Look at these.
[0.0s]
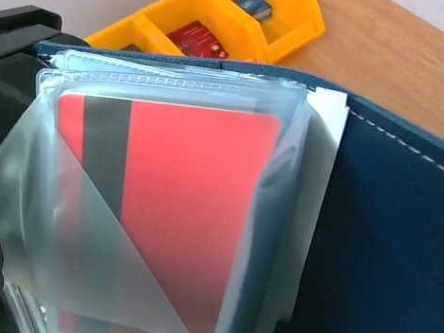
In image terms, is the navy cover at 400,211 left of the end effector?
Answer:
nope
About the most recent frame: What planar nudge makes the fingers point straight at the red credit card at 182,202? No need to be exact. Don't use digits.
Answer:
two millimetres to the right and fourteen millimetres up
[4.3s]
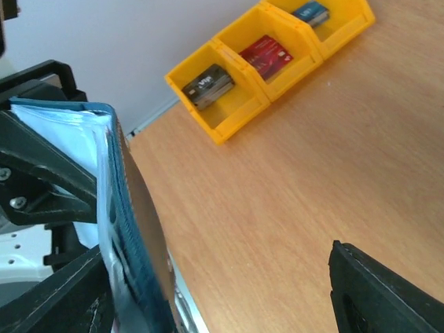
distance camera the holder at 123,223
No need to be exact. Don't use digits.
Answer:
seventy-nine millimetres
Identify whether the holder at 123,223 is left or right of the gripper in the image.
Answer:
left
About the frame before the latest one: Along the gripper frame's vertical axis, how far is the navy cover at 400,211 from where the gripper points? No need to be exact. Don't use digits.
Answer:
twenty-six millimetres up
